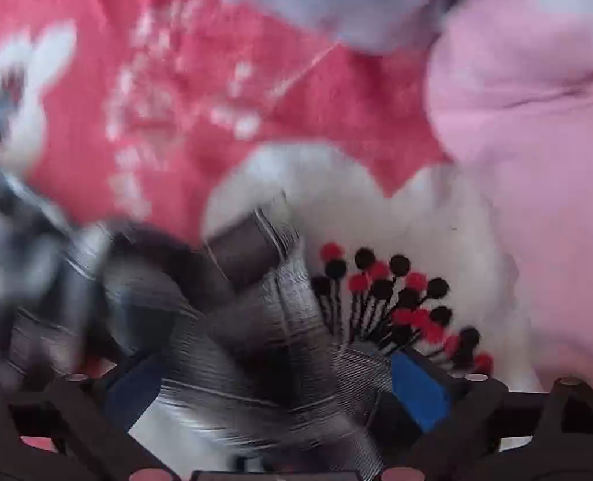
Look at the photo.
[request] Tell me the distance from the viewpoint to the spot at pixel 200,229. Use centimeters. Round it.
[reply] 23
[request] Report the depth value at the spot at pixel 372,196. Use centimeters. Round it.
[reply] 21
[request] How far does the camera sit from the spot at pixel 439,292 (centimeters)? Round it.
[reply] 18
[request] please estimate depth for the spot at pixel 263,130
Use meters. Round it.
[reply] 0.24
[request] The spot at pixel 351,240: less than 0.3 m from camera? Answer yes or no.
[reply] yes
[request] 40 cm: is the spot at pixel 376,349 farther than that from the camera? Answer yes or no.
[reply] no
